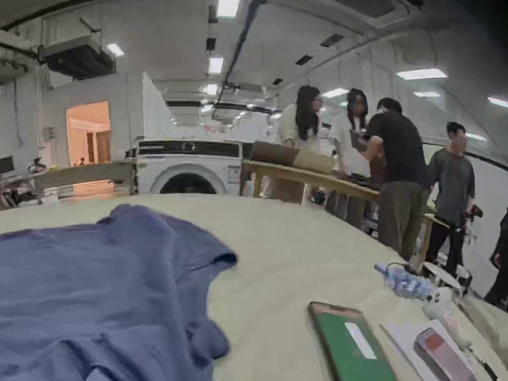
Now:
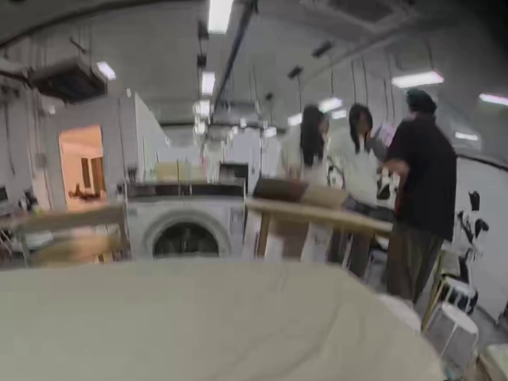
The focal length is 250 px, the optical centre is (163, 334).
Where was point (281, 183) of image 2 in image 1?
[275, 147]
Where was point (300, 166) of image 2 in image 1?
[295, 138]
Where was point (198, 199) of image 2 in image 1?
[201, 156]
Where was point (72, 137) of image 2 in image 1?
[79, 112]
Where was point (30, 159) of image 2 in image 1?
[37, 131]
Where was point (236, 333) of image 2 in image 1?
[227, 219]
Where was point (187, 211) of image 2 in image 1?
[191, 166]
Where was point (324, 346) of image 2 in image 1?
[296, 231]
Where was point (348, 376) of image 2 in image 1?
[314, 243]
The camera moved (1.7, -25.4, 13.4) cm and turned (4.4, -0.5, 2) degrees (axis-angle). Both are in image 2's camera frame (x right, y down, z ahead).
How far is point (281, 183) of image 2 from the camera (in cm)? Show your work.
In image 1: (275, 147)
Lens distortion: too large to triangulate
Estimated depth ≈ 112.6 cm
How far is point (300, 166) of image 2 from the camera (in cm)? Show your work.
In image 1: (295, 138)
Lens distortion: too large to triangulate
Estimated depth ≈ 135.0 cm
